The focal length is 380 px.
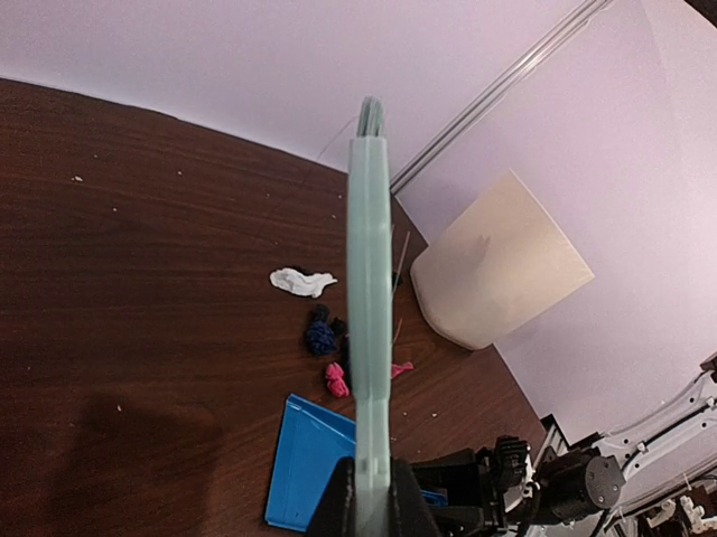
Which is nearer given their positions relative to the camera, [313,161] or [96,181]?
[96,181]

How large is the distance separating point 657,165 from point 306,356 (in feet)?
2.661

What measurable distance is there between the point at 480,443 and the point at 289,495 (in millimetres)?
336

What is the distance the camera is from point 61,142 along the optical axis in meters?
0.295

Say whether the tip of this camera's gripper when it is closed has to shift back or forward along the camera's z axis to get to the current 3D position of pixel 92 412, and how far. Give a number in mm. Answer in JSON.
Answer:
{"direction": "forward", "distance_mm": 105}

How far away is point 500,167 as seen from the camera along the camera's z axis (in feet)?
2.798

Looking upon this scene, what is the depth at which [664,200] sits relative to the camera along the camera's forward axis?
62.9 centimetres

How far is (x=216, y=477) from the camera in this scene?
23.5 centimetres

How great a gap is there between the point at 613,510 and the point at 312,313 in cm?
84.0

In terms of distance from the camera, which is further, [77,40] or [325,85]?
[325,85]

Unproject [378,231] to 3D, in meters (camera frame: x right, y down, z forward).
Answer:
(0.002, -0.011, 0.087)

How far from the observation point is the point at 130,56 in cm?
37.4

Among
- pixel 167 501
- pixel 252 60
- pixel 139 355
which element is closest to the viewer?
pixel 167 501

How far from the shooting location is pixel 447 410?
0.505 metres

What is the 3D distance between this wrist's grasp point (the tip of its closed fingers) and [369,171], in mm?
80

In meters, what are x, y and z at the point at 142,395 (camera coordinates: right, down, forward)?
(-0.165, 0.085, 0.235)

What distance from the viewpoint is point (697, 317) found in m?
0.587

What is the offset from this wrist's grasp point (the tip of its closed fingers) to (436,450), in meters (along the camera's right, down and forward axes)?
(0.083, 0.158, 0.337)

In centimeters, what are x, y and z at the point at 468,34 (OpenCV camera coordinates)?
(21.0, -51.3, 65.4)

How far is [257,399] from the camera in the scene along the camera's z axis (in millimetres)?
308

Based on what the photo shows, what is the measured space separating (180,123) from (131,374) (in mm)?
400

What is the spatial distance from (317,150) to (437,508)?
66.4 centimetres

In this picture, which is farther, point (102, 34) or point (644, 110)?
point (644, 110)

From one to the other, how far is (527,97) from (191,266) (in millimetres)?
856

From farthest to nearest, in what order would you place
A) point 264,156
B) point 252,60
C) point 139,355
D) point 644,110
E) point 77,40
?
1. point 644,110
2. point 264,156
3. point 252,60
4. point 77,40
5. point 139,355

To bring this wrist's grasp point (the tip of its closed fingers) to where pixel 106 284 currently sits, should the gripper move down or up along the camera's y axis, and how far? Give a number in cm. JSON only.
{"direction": "up", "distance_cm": 4.9}

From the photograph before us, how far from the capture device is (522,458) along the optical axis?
0.273 m
